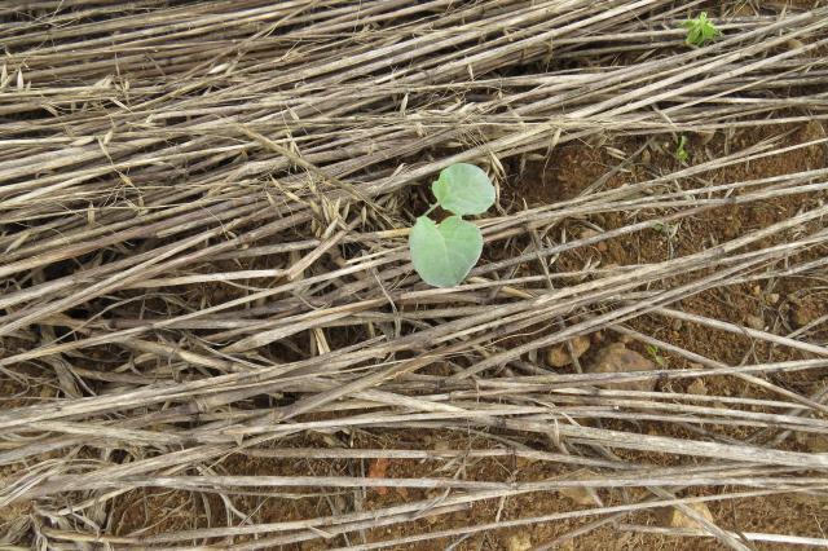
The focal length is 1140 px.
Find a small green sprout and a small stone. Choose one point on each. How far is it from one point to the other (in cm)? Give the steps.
Small green sprout: at (453, 232), depth ≈ 51.8 cm
Small stone: at (624, 365), depth ≈ 55.7 cm
Difference across the image ≈ 10.6 cm
Depth difference = 55.7 − 51.8 = 3.9 cm
Total distance = √(difference across the image² + depth difference²) = √(10.6² + 3.9²) = 11.3 cm
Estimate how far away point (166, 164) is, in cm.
54.7
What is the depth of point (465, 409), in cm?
52.1
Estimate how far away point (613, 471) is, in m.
0.535
